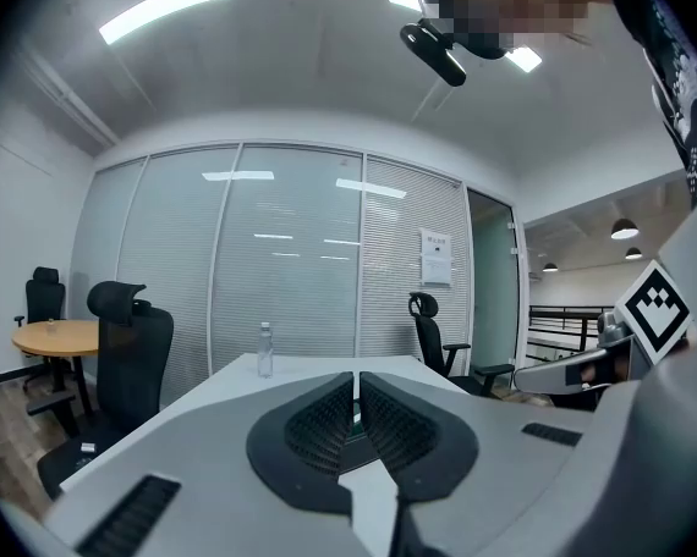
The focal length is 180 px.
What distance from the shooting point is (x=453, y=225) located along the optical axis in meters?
1.581

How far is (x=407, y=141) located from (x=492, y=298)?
2122 millimetres

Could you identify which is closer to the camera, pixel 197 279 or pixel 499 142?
pixel 197 279

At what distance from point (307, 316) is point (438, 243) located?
1.257 meters

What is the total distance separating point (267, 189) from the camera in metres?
1.320

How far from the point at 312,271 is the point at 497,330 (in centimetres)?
231.9

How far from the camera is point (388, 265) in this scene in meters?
1.419

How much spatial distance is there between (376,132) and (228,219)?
5.194 ft

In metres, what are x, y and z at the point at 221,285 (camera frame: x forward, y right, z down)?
(1.191, -0.915, 0.042)

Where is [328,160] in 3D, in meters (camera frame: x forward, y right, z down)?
(1.436, -0.177, -1.014)

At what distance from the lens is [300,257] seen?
130.9cm

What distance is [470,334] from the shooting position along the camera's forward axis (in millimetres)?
1477

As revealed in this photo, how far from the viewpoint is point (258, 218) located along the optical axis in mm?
1287

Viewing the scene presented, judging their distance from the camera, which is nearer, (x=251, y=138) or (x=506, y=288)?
(x=251, y=138)

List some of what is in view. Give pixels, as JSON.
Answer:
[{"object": "clear water bottle", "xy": [265, 349]}]

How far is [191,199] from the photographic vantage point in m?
1.200

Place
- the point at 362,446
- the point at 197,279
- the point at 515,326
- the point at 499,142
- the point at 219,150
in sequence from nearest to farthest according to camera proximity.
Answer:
the point at 362,446 < the point at 197,279 < the point at 219,150 < the point at 515,326 < the point at 499,142

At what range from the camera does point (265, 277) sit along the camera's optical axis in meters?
1.253
